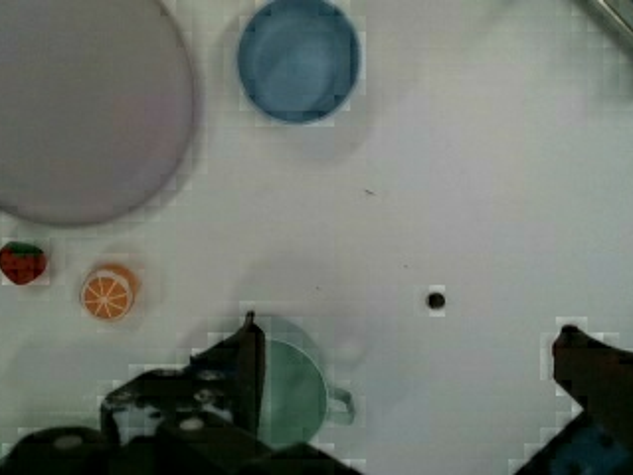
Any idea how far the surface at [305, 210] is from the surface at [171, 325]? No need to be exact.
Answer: 16 cm
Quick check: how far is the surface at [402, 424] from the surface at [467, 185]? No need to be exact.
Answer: 23 cm
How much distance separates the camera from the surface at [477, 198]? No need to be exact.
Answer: 58 cm
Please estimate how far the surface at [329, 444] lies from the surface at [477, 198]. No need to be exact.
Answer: 26 cm
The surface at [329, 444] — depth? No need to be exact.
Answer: 55 cm
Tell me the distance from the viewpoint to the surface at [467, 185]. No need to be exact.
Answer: 58 cm
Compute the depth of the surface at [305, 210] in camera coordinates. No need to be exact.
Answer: 57 cm
